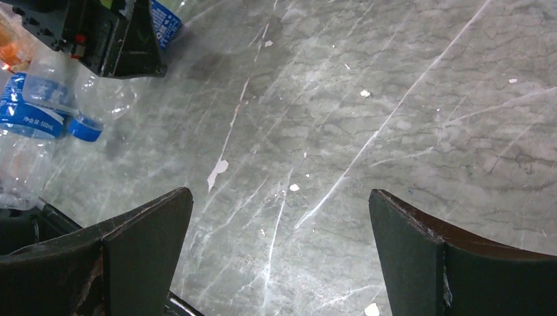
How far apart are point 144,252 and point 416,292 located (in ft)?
0.291

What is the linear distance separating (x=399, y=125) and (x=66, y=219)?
40.8cm

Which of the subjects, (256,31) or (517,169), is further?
(256,31)

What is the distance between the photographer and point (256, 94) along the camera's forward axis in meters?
0.292

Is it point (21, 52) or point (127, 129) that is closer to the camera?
point (127, 129)

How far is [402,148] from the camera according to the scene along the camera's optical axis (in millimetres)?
221

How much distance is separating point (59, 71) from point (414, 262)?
50.6 cm

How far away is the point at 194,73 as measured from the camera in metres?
0.336

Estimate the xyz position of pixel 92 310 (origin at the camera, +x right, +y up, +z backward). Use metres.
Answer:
(-0.047, -0.039, -0.080)

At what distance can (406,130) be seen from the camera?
0.729ft

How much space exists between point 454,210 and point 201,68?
0.273m

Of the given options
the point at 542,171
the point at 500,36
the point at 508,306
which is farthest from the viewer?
the point at 500,36

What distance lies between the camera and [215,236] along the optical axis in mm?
285

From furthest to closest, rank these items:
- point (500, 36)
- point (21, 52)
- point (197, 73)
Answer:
point (21, 52)
point (197, 73)
point (500, 36)

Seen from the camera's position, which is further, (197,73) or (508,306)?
(197,73)

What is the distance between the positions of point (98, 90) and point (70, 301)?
411 mm

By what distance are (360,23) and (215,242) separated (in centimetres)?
22.9

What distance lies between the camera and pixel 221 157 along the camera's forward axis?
0.298 meters

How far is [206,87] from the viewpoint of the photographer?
324 mm

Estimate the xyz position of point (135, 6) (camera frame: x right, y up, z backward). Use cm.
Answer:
(-11.5, 12.2, -25.3)

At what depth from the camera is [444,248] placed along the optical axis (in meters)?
0.076

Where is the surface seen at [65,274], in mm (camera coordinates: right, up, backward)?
(-47, -26, -71)

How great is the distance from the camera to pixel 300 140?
26.1cm
